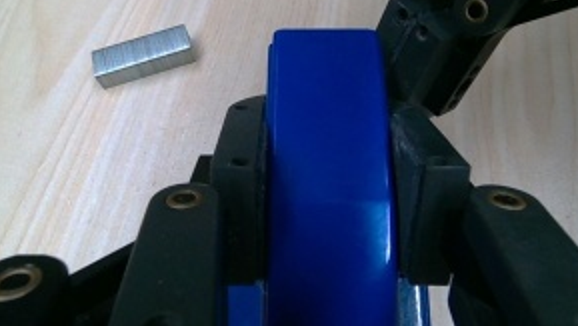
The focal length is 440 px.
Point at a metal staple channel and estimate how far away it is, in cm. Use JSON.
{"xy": [155, 53], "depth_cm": 15.7}
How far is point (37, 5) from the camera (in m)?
0.18
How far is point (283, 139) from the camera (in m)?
0.07
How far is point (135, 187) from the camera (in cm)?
14.2
